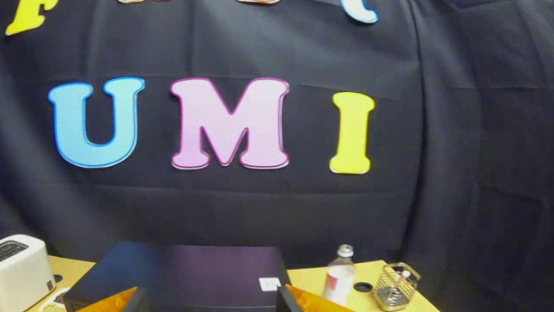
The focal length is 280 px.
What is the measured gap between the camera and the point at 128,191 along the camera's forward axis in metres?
0.746

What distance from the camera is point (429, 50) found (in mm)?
990

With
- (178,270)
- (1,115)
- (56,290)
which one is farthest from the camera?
(1,115)

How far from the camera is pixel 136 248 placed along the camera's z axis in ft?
1.409

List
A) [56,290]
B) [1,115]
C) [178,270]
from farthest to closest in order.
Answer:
1. [1,115]
2. [56,290]
3. [178,270]

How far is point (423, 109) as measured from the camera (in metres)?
1.040

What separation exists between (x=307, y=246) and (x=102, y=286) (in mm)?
722

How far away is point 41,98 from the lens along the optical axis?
25.79 inches

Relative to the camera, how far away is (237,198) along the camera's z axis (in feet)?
2.750

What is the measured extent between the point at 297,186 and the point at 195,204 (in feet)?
1.066

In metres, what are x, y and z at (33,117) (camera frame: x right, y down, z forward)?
(-0.760, -0.169, 0.648)

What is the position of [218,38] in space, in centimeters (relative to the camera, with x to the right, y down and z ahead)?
(-16.3, -43.4, 81.4)

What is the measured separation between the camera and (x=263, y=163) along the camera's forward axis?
859 mm

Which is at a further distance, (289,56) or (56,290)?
(289,56)

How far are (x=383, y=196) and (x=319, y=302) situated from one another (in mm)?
953

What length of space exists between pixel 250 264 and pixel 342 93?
72.3cm

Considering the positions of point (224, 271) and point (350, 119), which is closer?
point (224, 271)

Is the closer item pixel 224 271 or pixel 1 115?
pixel 224 271

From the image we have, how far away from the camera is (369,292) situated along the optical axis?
0.612m

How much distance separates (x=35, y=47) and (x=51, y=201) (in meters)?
0.630

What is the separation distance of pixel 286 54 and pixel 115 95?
0.560 m

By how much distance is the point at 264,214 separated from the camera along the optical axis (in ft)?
2.831

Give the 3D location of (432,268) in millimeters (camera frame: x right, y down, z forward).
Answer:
(647, 469, 905)
